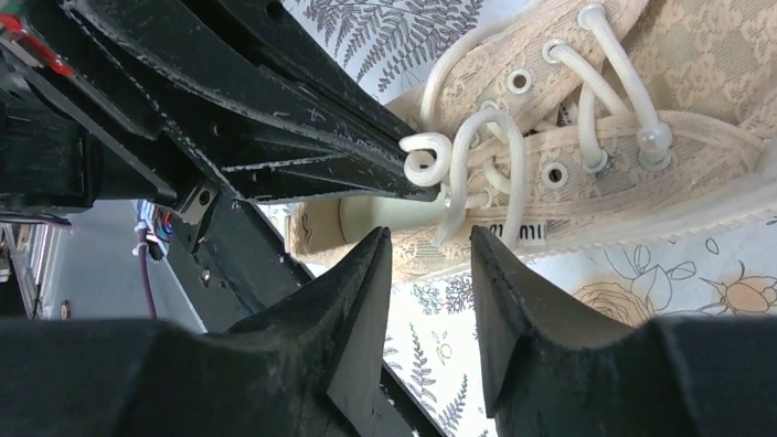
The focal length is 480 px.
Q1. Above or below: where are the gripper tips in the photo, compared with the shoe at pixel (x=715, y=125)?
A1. Below

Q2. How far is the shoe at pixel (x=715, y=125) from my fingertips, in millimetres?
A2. Roughly 88 mm

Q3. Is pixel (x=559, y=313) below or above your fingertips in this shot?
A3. Below

